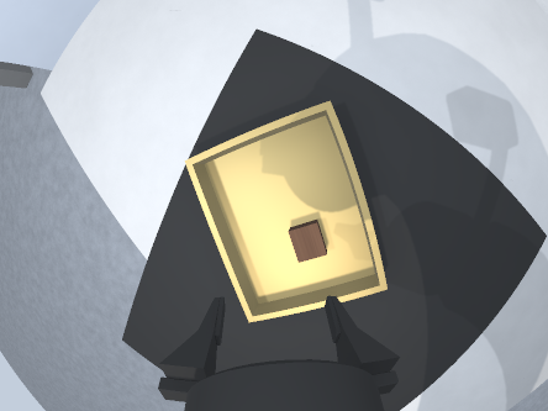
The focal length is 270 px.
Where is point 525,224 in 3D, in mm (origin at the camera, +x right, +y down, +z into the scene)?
(268, 12, 194)

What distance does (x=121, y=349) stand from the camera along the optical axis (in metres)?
1.137

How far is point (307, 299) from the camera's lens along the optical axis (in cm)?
23.1

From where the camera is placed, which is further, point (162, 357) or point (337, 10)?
point (162, 357)

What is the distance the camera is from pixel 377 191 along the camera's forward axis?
222mm

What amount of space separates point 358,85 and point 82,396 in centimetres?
269.1

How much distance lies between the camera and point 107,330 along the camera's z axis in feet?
3.707

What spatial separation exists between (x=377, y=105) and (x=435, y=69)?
2.88 inches

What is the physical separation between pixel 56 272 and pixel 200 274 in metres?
1.513

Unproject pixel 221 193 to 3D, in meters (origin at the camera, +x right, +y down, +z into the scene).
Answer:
(-0.049, -0.012, 0.244)

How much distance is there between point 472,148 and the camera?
0.652 ft

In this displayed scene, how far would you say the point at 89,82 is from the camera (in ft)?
0.838

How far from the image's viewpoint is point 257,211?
9.48 inches

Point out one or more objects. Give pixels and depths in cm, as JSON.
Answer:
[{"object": "block", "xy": [307, 241], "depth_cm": 22.2}, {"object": "tray", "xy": [282, 200], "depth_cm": 23.5}]

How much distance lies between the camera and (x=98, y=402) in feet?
4.461

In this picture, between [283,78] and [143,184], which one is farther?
[143,184]

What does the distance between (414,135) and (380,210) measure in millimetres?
74
